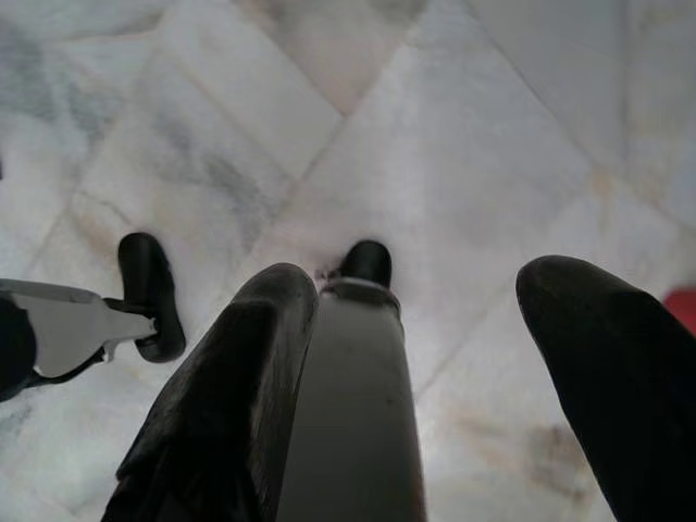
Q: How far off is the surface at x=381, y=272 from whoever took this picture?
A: About 605 mm from the camera.
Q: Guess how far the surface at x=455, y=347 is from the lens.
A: 625 mm.
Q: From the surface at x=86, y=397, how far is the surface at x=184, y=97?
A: I'd say 478 mm.
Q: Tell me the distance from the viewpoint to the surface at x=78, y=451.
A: It's roughly 688 mm from the lens.
